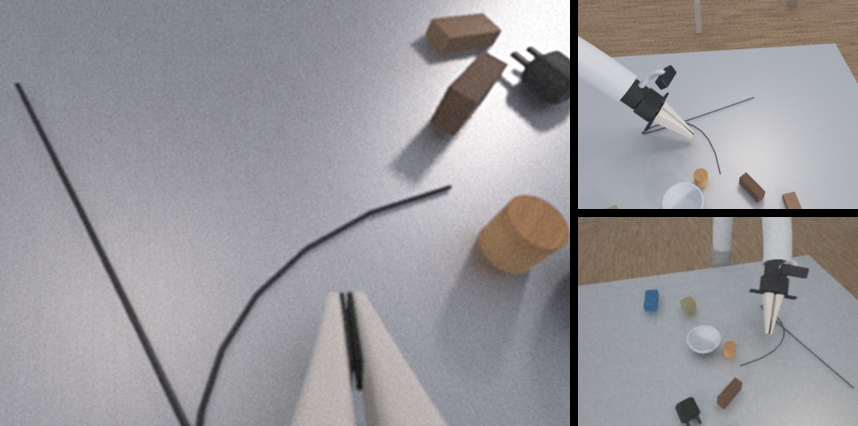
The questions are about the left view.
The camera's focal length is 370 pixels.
Prompt: How far is the block at (468, 92) from where the fingertips are?
a: 8.8 centimetres
b: 4.7 centimetres
c: 16.5 centimetres
d: 2.5 centimetres
Response: c

Prompt: I'm teleoperating. How do I nudge the gripper in its own frame to get to the charger at (553, 74)?
a: right by 16.8 centimetres, then down by 8.8 centimetres, then forward by 17.1 centimetres
b: right by 16.8 centimetres, then up by 8.8 centimetres, then forward by 17.1 centimetres
c: left by 16.8 centimetres, then up by 8.8 centimetres, then forward by 17.1 centimetres
d: left by 16.8 centimetres, then down by 8.8 centimetres, then forward by 17.1 centimetres
Response: b

Prompt: How far off is the cylinder at (523, 233) from the hand's fingertips?
a: 16.8 centimetres
b: 9.7 centimetres
Response: b

